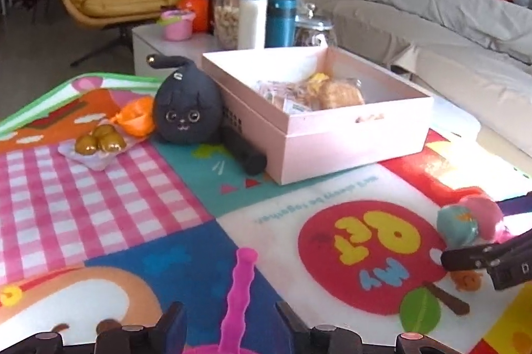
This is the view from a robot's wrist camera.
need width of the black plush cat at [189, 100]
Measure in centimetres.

Around 6 cm

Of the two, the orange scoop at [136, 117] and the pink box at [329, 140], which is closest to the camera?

The pink box

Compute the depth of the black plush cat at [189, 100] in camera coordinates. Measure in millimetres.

Around 357 mm

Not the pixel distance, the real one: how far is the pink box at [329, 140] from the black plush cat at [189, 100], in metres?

Around 0.13 m

